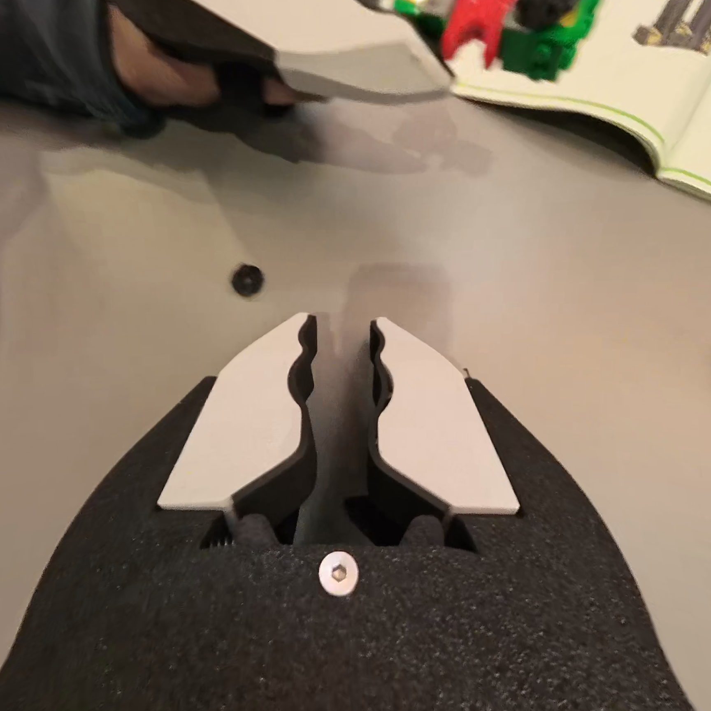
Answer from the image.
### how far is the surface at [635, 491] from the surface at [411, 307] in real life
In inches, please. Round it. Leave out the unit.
5

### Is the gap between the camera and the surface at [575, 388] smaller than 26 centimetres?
Yep

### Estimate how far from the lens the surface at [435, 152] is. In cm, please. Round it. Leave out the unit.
18

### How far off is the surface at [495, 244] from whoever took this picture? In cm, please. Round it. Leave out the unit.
16

